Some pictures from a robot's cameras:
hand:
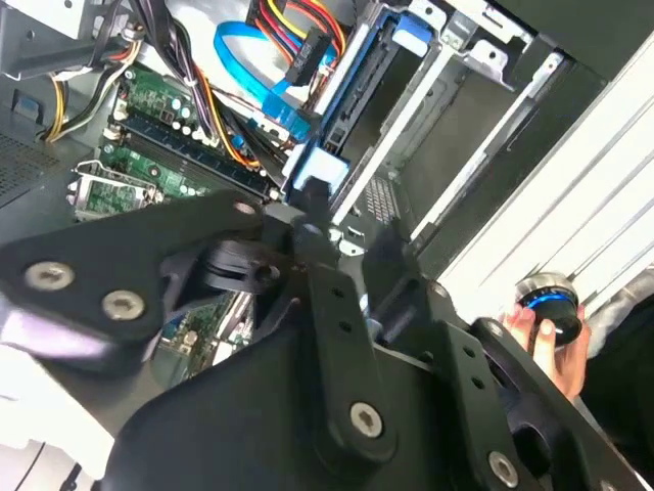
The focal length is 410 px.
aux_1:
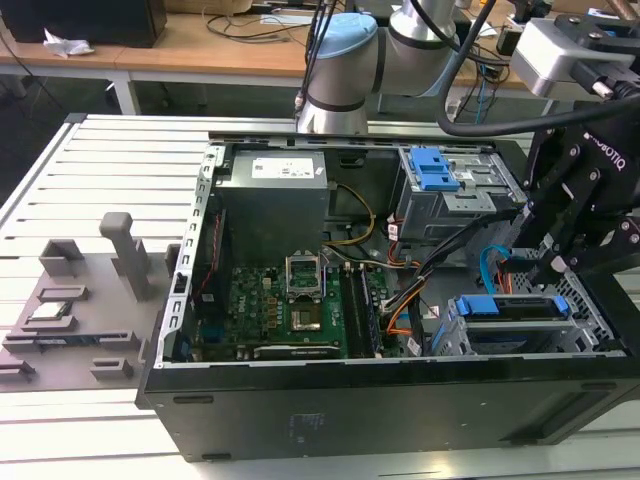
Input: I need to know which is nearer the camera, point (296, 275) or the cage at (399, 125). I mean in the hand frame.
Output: Point (296, 275)
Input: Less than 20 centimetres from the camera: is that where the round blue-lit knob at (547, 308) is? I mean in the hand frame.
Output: No
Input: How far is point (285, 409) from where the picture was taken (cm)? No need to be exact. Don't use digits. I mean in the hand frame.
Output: Seven centimetres
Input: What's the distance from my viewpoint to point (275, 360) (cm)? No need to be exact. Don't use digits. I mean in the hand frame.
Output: Seven centimetres
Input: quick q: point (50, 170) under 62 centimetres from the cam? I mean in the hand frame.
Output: Yes
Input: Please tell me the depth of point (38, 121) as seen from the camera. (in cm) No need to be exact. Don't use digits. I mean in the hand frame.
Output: Thirty-six centimetres
